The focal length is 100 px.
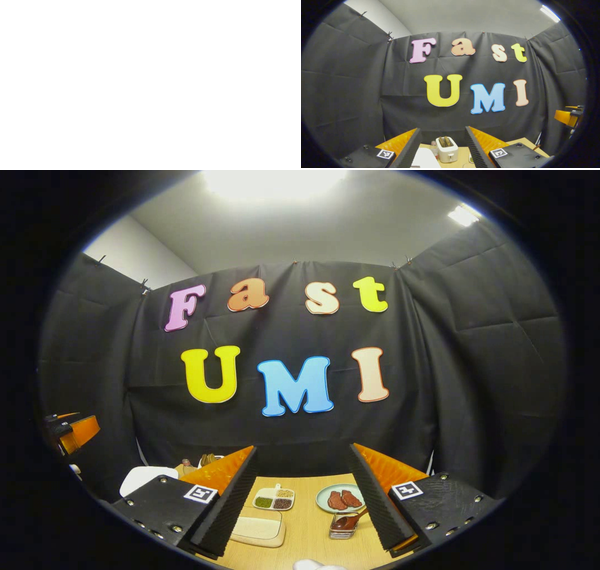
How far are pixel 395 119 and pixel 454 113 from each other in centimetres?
48.2

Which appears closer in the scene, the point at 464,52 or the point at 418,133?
the point at 418,133

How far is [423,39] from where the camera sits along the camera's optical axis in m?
0.71

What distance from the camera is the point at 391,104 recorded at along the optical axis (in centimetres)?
66.3

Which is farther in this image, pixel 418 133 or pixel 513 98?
pixel 513 98

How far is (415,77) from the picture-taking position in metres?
0.68

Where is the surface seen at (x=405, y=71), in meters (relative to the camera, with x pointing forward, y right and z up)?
(0.691, -0.349, 0.116)

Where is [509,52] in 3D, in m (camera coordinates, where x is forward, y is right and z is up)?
(0.628, 0.470, 0.281)

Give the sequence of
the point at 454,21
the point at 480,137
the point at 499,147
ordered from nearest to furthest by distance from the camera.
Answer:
the point at 499,147 → the point at 480,137 → the point at 454,21

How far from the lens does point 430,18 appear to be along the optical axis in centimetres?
166.4

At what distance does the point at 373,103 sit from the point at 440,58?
0.70m

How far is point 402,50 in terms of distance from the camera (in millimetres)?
719

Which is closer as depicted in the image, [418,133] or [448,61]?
[418,133]

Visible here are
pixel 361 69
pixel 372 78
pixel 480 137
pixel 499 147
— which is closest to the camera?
pixel 499 147

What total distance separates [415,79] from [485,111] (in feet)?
1.83

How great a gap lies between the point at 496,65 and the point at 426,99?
572 millimetres

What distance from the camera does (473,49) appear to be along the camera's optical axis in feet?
2.19

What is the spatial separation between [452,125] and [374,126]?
666 millimetres

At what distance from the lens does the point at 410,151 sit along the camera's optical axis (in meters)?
0.08

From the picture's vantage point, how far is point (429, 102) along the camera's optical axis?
2.137 feet

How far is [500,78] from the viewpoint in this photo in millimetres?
615

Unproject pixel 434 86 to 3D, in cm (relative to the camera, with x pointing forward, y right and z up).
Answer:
(65.2, -11.0, -1.6)

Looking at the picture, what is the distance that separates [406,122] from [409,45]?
28.27 inches
